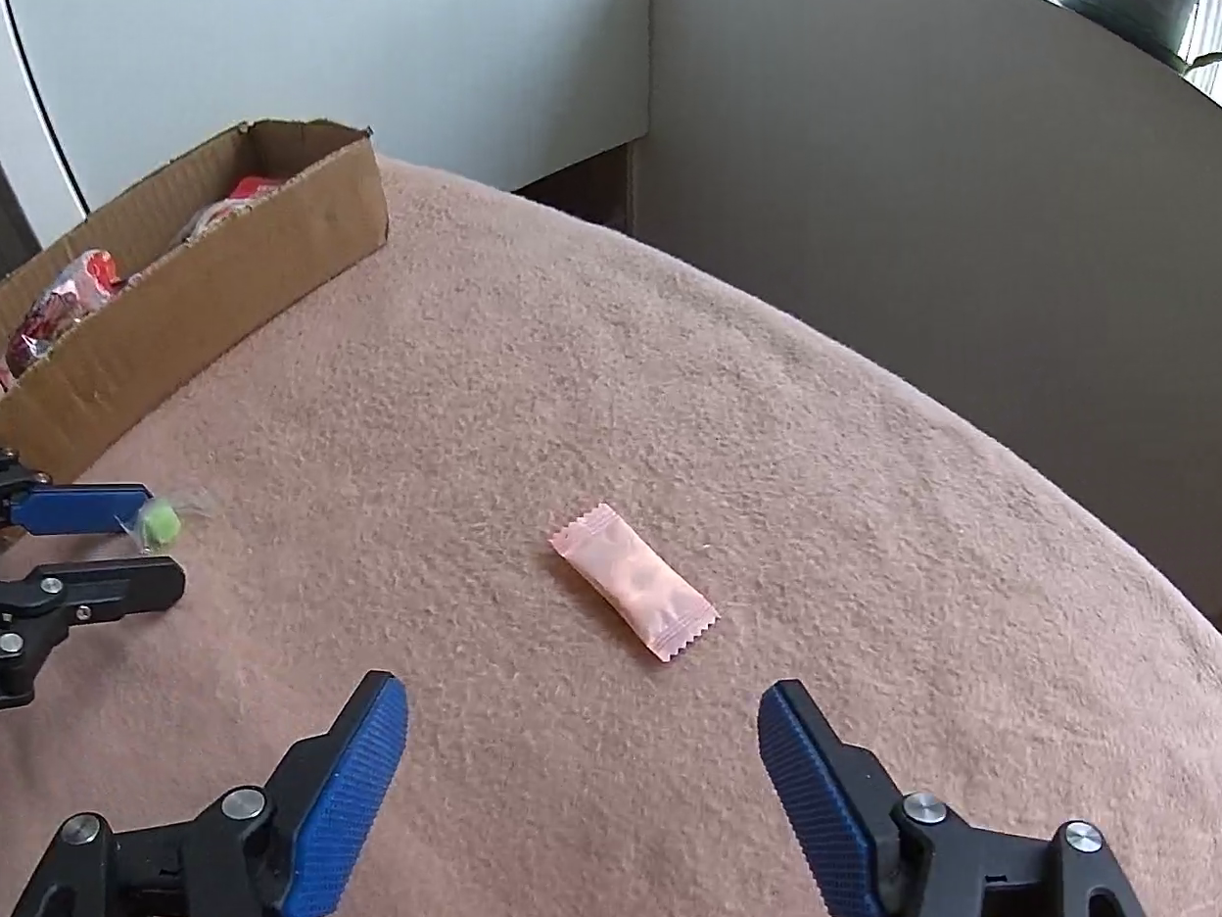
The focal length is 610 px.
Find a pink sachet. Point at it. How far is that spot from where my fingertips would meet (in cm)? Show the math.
Where the fingertips would meet: at (582, 694), depth: about 12.9 cm
Pink sachet: at (635, 586), depth: about 16.5 cm
Forward = object depth - fingertip depth = 16.5 - 12.9 = 3.6 cm
Right of the fingertips: about 1.5 cm
Down from the fingertips: about -2.0 cm
Distance = sqrt(forward^2 + right^2 + down^2) = sqrt(3.6^2 + 1.5^2 + (-2.0)^2) = 4.4 cm
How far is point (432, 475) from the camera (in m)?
0.20
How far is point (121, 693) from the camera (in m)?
0.15
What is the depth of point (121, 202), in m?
0.26
